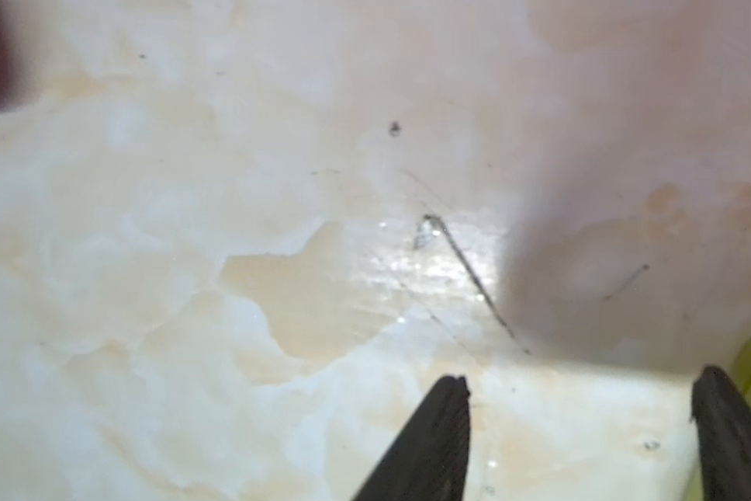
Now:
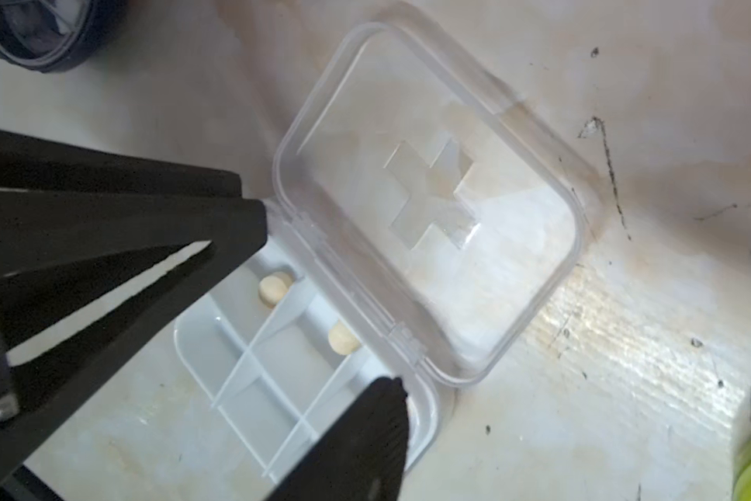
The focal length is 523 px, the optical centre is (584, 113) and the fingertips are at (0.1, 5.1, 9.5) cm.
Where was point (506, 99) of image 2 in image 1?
[299, 230]
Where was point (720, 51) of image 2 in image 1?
[561, 71]
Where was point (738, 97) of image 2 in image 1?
[606, 125]
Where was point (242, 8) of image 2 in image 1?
out of view
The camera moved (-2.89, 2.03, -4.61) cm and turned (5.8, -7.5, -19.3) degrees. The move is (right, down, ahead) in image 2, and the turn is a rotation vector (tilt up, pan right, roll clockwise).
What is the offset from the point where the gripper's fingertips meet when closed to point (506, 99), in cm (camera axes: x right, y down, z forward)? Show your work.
Same point in image 1: (299, 230)
Lens distortion: small
With the camera's turn undone = (299, 230) rotated by (-5.8, 7.5, 19.3) degrees = (348, 190)
Parallax in x = 348 - 506 = -158 px
Pixels from centre = 348 - 584 = -236 px
Depth = (focal length * move right - pixels from centre * move ahead) / parallax = (523 * (-2.89) - (-236) * (-4.61)) / (-158) = (-1511.47 - 1087.96) / (-158) = -2599.43 / (-158) = 16.5 cm
Right of the camera = (x - centre x) * depth / focal length = (506 - 584) * 16.5 / 523 = -2.5 cm
Down from the camera = (y - centre y) * depth / focal length = (99 - 113) * 16.5 / 523 = -0.4 cm
From the fingertips = (right, down, depth) - fingertips = (-2.5, -0.4, 16.5) - (0.1, 5.1, 9.5) = (-2.6, -5.5, 7.0) cm
Between the fingers? no
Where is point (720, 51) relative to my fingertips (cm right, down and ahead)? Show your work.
Same point in image 1: (561, 71)
Lens distortion: small
With the camera's turn undone = (561, 71) rotated by (-5.8, 7.5, 19.3) degrees = (635, 129)
Parallax in x = 635 - 720 = -85 px
Pixels from centre = 635 - 584 = 51 px
Depth = (focal length * move right - pixels from centre * move ahead) / parallax = (523 * (-2.89) - 51 * (-4.61)) / (-85) = (-1511.47 - (-235.11)) / (-85) = -1276.36 / (-85) = 15.0 cm
Right of the camera = (x - centre x) * depth / focal length = (720 - 584) * 15.0 / 523 = 3.9 cm
Down from the camera = (y - centre y) * depth / focal length = (51 - 113) * 15.0 / 523 = -1.8 cm
From the fingertips = (right, down, depth) - fingertips = (3.9, -1.8, 15.0) - (0.1, 5.1, 9.5) = (3.8, -6.9, 5.5) cm
Between the fingers? no
